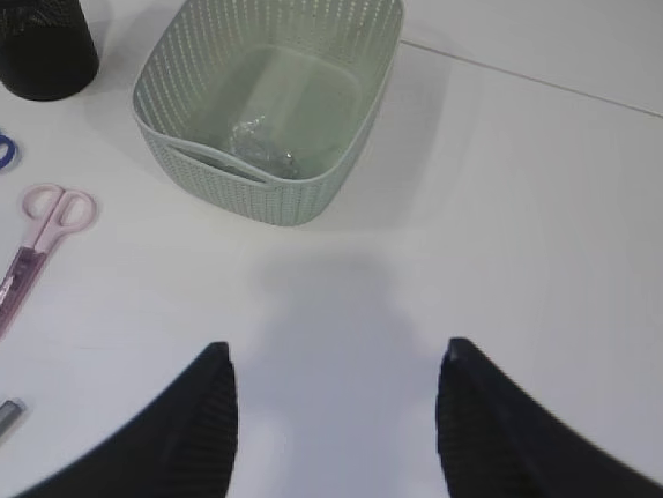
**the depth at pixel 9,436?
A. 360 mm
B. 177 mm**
A.

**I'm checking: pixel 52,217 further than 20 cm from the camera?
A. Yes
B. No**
A.

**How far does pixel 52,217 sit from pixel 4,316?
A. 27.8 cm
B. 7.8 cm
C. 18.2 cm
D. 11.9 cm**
B.

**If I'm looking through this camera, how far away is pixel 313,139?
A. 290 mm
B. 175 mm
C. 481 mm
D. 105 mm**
C.

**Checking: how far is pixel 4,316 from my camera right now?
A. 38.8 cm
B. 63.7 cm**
A.

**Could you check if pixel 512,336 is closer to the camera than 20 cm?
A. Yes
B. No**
B.

